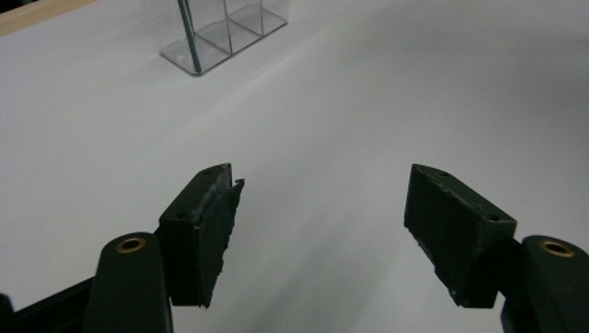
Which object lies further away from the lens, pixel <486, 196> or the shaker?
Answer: I don't see the shaker anywhere in the frame.
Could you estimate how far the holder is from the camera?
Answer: Roughly 26.3 centimeters from the viewpoint.
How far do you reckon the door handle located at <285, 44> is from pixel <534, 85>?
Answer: I don't see the door handle anywhere in the frame.
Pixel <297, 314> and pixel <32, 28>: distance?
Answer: Around 37.5 centimeters, point to point.
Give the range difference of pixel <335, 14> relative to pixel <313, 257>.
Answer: Depth difference is 15.9 centimeters.
